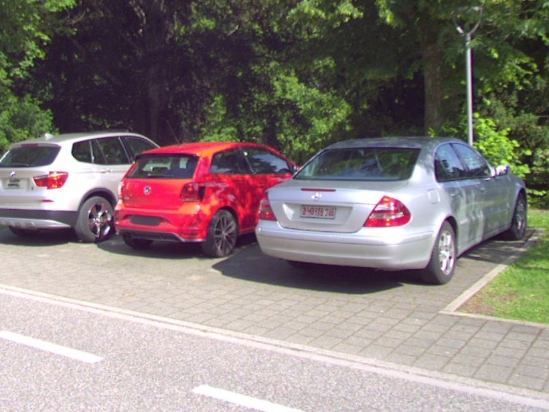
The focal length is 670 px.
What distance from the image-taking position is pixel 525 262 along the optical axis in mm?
8193

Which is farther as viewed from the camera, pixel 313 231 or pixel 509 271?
pixel 509 271

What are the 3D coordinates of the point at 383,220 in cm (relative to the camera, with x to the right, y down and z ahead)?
(97, 11, 644)

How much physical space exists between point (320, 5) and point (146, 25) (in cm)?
1974

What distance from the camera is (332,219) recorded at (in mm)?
6572

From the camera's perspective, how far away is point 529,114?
20.1 meters

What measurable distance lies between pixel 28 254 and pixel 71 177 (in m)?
1.25

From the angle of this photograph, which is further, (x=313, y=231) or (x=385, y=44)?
(x=385, y=44)

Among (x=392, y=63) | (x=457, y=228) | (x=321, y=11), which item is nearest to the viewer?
(x=457, y=228)

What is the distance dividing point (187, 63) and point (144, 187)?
22161 millimetres

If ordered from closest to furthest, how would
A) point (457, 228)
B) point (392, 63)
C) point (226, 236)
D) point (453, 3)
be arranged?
point (457, 228), point (226, 236), point (453, 3), point (392, 63)

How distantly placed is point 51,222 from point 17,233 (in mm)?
1462

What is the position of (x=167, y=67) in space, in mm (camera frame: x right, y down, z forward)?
(-4697, -5863, 28618)

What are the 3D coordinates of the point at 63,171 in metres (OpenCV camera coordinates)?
(-3.12, -0.47, 9.49)

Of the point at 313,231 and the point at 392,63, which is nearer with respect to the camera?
the point at 313,231

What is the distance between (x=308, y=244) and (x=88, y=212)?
172 inches

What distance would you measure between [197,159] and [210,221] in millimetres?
826

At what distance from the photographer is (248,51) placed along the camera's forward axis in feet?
92.0

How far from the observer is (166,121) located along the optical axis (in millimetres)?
32648

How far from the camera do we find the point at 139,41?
3399cm

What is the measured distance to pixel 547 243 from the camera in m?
9.22

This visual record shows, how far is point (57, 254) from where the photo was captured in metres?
9.26

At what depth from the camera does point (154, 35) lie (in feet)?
106
